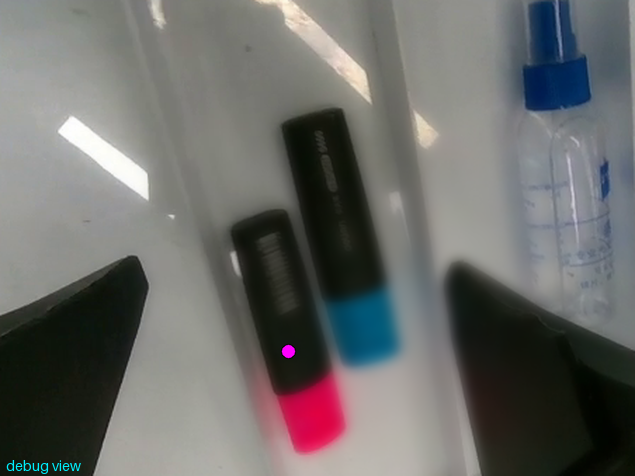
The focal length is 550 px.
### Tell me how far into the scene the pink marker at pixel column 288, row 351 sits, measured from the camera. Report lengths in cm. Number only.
22

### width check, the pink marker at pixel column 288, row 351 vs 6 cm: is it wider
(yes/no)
No.

